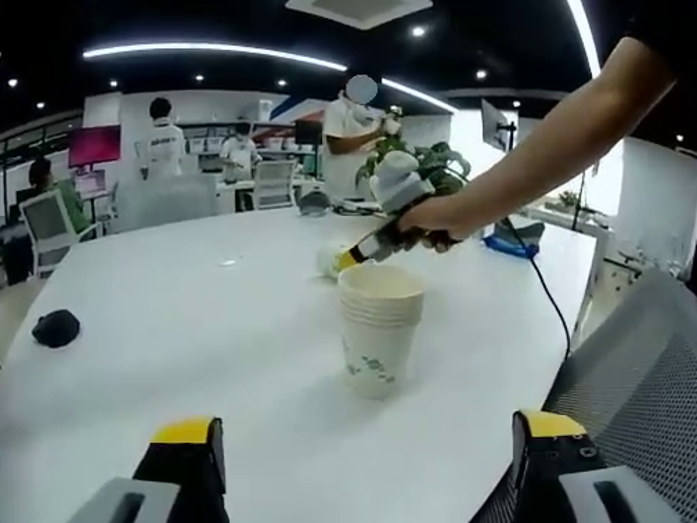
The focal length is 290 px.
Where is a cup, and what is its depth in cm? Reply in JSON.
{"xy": [389, 299], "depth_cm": 20.9}
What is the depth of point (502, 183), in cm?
29.7
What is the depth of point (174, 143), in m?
1.774
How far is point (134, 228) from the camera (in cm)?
83.6
